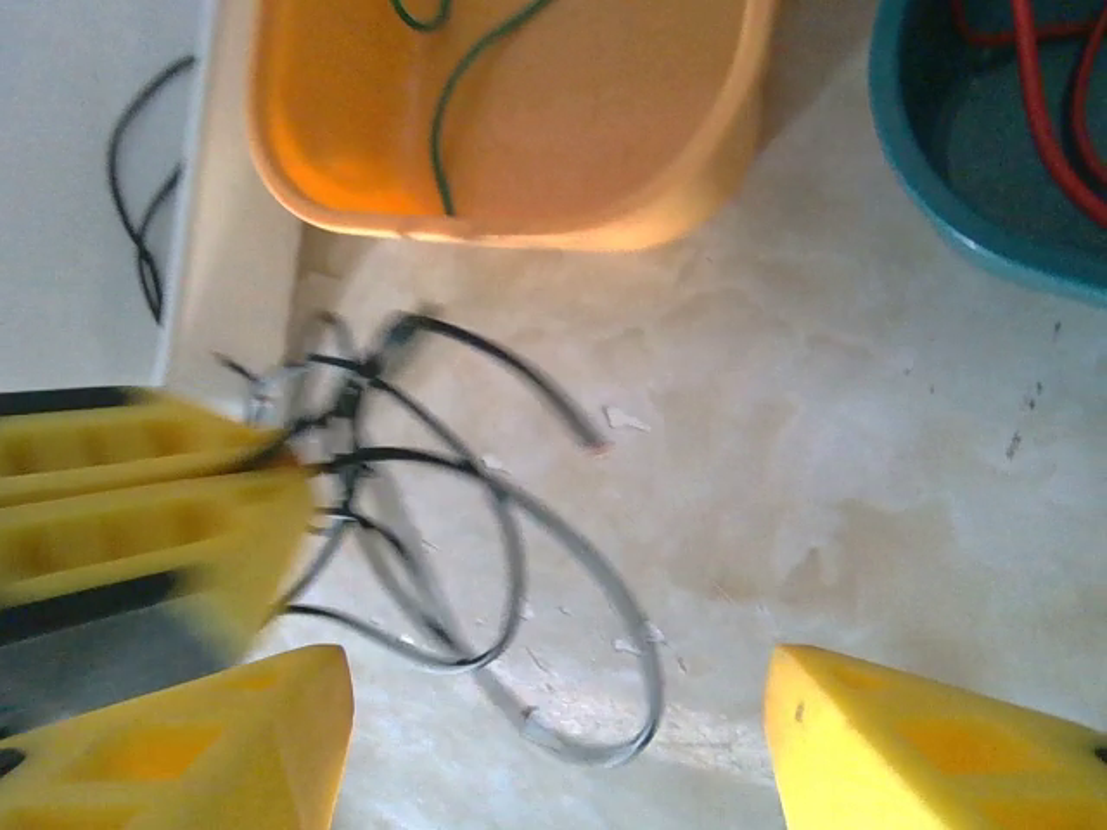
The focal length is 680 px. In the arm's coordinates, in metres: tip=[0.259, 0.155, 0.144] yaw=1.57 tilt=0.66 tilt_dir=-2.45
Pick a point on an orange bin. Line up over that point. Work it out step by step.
Orange bin: pixel (601, 128)
Where the gripper would land: (744, 549)
Gap right in the picture ≈ -0.044 m
Gap up in the picture ≈ 0.140 m
Picture right, in the arm's axes = (cos(yaw), sin(yaw)) = (cos(1.57), sin(1.57)) = (0.001, 1.000)
Picture up, in the arm's axes = (-sin(yaw), cos(yaw)) = (-1.000, 0.001)
Move = gap right × picture right + gap up × picture up = -0.044 × (0.001, 1.000) + 0.140 × (-1.000, 0.001) = (-0.140, -0.044) m
Target = tip + move = (0.259, 0.155) + (-0.140, -0.044) = (0.119, 0.111) m
Distance to move = √((-0.140)² + (-0.044)²) = 0.147 m
Lined up before the move (within 0.02 m)? 0.147 ≥ 0.02, so no
